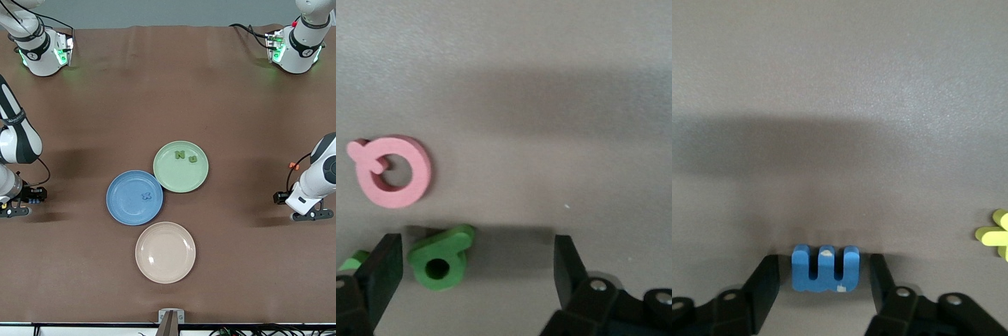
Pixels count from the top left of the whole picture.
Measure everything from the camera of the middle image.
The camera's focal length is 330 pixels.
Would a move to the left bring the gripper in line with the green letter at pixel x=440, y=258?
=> yes
